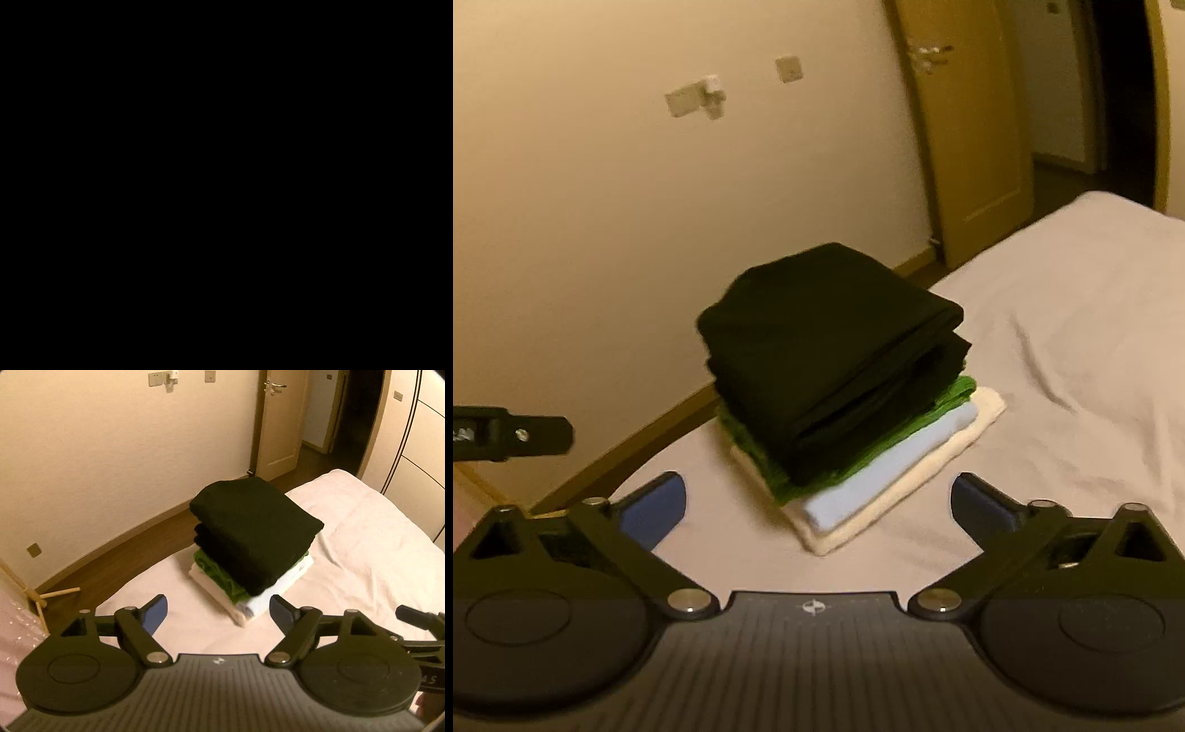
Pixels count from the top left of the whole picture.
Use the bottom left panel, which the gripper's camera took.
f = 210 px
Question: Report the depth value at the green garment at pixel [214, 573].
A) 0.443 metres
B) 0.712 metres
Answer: A

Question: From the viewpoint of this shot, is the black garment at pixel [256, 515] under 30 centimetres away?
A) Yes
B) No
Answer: B

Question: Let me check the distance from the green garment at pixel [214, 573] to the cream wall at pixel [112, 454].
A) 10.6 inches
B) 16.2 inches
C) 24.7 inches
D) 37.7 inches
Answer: D

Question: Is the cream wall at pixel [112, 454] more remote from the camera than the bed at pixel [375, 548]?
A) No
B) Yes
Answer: B

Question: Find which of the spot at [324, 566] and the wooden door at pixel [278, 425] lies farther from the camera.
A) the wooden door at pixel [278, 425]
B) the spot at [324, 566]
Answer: A

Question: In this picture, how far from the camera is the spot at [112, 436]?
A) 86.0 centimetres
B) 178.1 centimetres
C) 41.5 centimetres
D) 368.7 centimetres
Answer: A

